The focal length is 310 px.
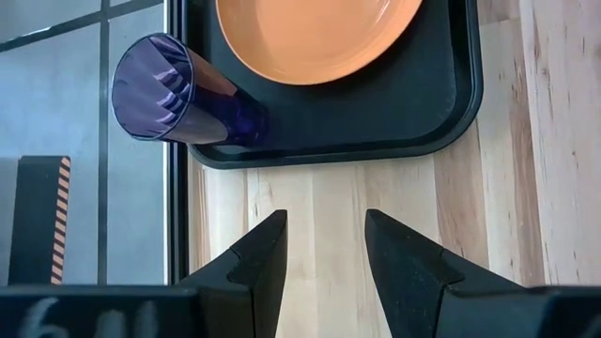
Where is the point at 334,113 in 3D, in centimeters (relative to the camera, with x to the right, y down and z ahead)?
(3.7, -6.9, 35.5)

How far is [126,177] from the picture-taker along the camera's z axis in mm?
476

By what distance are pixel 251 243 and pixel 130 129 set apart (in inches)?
8.93

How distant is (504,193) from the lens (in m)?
0.29

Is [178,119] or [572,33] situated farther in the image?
[572,33]

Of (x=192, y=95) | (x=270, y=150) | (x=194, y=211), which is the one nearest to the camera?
(x=192, y=95)

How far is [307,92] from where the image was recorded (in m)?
0.37

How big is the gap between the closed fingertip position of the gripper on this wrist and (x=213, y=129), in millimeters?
209

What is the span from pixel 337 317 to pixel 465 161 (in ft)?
0.72

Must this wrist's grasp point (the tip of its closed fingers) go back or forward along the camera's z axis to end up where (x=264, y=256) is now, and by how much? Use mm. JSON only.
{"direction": "back", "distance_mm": 40}

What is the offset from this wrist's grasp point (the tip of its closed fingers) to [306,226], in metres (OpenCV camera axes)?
(-0.006, 0.046, 0.251)

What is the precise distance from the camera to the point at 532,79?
0.29 meters

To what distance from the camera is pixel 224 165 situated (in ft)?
1.27

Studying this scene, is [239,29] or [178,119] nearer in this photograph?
[178,119]

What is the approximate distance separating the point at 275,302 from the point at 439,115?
0.963 feet

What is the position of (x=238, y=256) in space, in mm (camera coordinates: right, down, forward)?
(-15, 19, 70)

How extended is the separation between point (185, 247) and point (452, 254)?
1.328 ft

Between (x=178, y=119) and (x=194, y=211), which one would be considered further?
(x=194, y=211)

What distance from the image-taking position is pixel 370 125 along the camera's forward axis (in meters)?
0.34

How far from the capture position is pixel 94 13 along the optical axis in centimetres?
52.7

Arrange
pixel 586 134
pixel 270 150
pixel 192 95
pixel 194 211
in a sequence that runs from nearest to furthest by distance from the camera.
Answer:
pixel 192 95 → pixel 586 134 → pixel 270 150 → pixel 194 211

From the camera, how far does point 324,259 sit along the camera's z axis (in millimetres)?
350

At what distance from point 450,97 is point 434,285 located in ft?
0.98

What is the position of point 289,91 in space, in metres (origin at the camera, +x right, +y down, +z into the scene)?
(-0.016, -0.100, 0.379)

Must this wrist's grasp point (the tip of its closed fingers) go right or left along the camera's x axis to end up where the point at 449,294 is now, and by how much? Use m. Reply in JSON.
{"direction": "right", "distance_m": 0.018}

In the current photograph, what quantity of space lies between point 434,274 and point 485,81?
0.31 meters

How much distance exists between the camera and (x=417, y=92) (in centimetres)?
32.5
